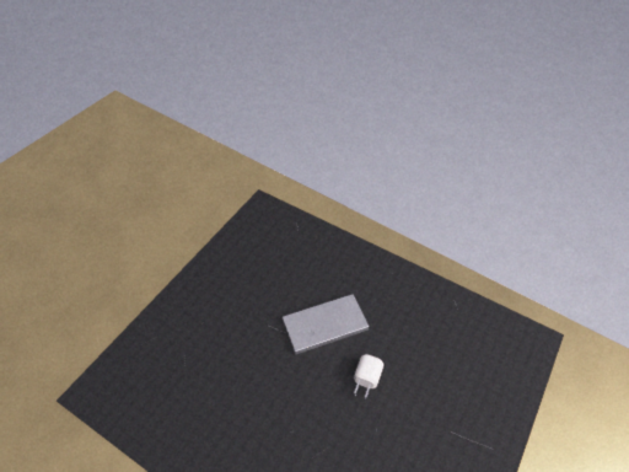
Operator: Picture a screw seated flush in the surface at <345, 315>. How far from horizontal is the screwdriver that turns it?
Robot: 90°
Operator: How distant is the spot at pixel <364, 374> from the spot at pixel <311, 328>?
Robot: 0.091 m
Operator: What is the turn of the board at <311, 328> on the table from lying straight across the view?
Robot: 20°
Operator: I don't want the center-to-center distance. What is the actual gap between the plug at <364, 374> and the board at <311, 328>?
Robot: 0.037 m
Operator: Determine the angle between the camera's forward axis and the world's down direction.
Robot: 38°
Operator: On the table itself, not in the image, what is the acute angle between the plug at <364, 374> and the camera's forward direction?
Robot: 21°
